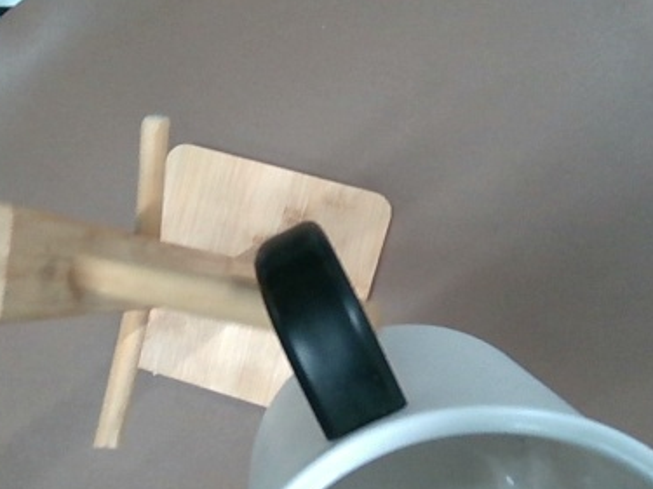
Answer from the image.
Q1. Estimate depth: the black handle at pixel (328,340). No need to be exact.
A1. 117 mm.

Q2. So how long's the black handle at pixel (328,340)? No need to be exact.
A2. 36 mm.

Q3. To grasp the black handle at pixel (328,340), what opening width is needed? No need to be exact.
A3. 15 mm.

